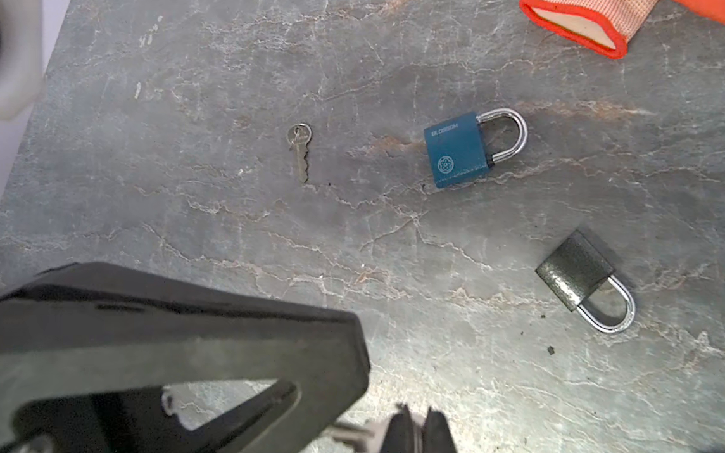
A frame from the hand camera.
* **estimated depth of pixel (x=347, y=359):** 0.101 m.
* **pixel (x=631, y=213)–pixel (x=288, y=376) distance:** 0.204 m.
* **viewer distance to pixel (x=631, y=213):** 0.216 m.
* **camera-nearest of pixel (x=305, y=277) and pixel (x=288, y=376):** Pixel (x=288, y=376).
